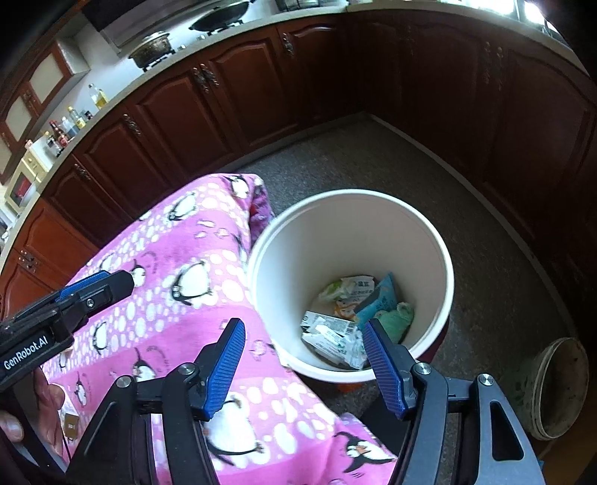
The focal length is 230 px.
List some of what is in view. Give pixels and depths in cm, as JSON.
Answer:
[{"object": "white bucket", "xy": [433, 239], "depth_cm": 26.4}, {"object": "grey carpeted floor", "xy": [485, 284], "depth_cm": 60.1}]

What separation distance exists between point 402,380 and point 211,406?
0.216ft

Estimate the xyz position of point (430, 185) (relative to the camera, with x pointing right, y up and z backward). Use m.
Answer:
(0.571, 0.349, -0.853)

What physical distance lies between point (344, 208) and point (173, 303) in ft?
0.909

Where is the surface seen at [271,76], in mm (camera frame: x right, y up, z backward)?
(-144, 937, -849)

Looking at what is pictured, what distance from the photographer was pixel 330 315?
0.479 metres

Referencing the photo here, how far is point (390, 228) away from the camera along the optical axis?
344mm

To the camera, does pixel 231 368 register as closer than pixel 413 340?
Yes

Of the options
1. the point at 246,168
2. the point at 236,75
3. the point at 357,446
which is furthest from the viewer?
the point at 246,168

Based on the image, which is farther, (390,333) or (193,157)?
(193,157)

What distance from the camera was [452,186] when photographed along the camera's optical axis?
32.17 inches

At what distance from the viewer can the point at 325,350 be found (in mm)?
400

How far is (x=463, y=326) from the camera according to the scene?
0.570 metres

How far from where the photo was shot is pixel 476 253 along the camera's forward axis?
2.162 feet

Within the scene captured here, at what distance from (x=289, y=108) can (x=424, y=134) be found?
711 mm

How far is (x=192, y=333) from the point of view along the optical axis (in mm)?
184

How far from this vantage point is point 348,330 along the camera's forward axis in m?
0.400

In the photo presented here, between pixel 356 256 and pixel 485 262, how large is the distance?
58.2cm
